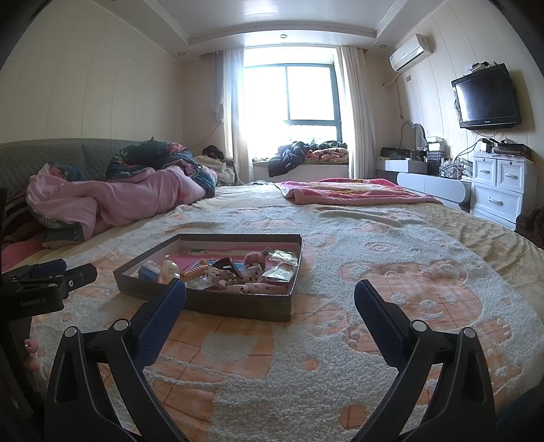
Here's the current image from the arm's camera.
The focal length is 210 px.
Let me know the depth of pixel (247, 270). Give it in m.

0.309 m.

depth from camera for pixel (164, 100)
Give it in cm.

224.8 cm.

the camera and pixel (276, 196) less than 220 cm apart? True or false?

True.

